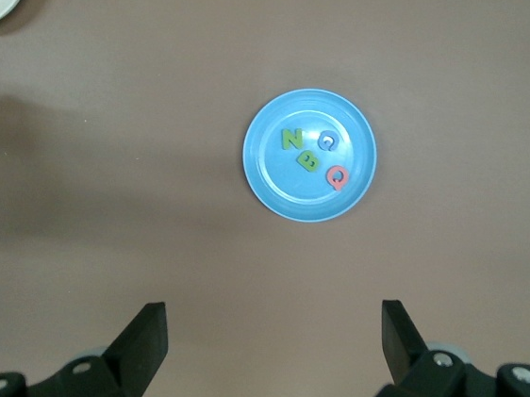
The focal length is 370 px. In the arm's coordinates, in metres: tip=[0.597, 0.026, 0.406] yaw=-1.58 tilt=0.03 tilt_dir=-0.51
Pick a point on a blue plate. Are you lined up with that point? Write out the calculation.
Blue plate: at (309, 143)
Where the gripper would land: (285, 189)
Gap right in the picture ≈ 0.038 m
Gap up in the picture ≈ 0.070 m
Picture right, in the arm's axes = (cos(yaw), sin(yaw)) = (cos(-1.58), sin(-1.58)) = (-0.009, -1.000)
Picture up, in the arm's axes = (-sin(yaw), cos(yaw)) = (1.000, -0.009)
Move = gap right * picture right + gap up * picture up = 0.038 * (-0.009, -1.000) + 0.070 * (1.000, -0.009) = (0.070, -0.039) m
Target = tip + move = (0.597, 0.026) + (0.070, -0.039) = (0.667, -0.013) m
Distance to move = sqrt(0.070^2 + (-0.039)^2) = 0.080 m
Lined up (within 0.02 m)? 0.080 >= 0.02, so no
